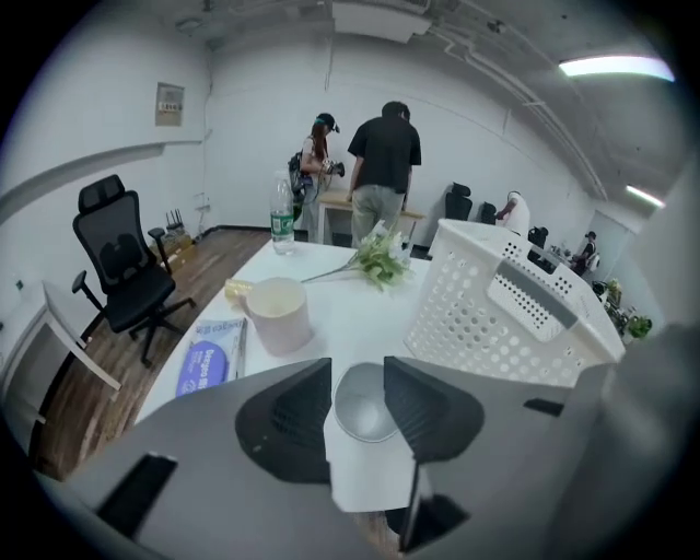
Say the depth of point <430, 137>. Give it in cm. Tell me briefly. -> Maybe 168.9 cm.
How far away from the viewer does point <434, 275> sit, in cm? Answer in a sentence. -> I'd estimate 19.9 cm.
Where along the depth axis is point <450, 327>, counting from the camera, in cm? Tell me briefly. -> Depth: 19.0 cm.
